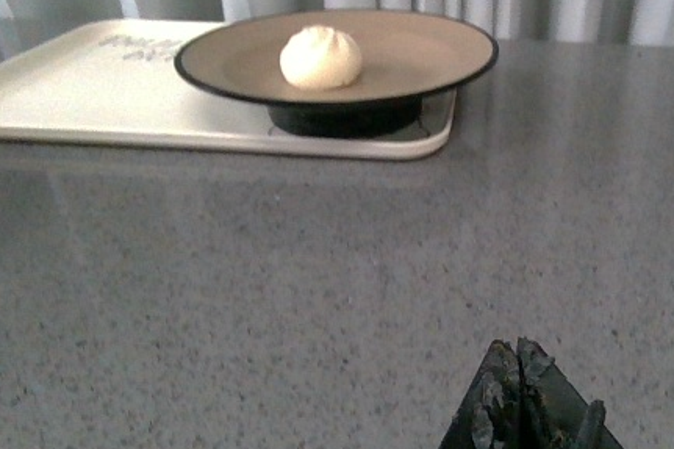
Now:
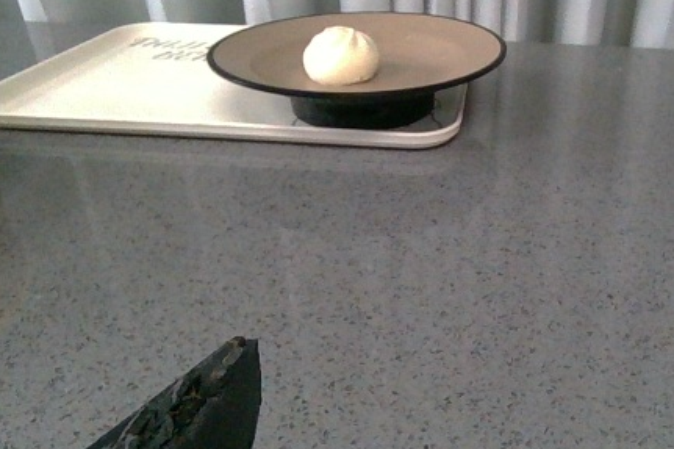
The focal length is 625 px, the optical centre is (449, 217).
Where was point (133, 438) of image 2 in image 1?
on the gripper
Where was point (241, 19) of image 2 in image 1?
[219, 14]
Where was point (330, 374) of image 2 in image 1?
[299, 433]
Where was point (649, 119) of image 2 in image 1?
[651, 124]
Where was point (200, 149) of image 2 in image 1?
[168, 161]
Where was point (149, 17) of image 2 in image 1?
[121, 13]
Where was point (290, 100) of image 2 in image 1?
[265, 108]
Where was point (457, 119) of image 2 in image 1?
[446, 126]
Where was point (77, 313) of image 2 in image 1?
[15, 358]
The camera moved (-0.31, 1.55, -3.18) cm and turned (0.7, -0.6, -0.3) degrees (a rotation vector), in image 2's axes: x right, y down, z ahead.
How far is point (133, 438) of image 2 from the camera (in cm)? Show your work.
In image 1: it moves with the camera, so can't triangulate
Depth by eye ≈ 7.3 cm
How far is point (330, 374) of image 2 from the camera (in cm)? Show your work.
In image 1: (299, 433)
Lens distortion: small
With the camera's turn undone = (299, 433) rotated by (-0.7, 0.6, 0.3) degrees = (304, 440)
Shift in y = 440 - 374 = 66 px
Pixels from centre = 440 - 217 = 223 px
Depth = (focal length * move down - pixels from centre * move ahead) / shift = (625 * 1.55 - 223 * (-3.18)) / 66 = (968.75 - (-709.14)) / 66 = 1677.89 / 66 = 25.4 cm
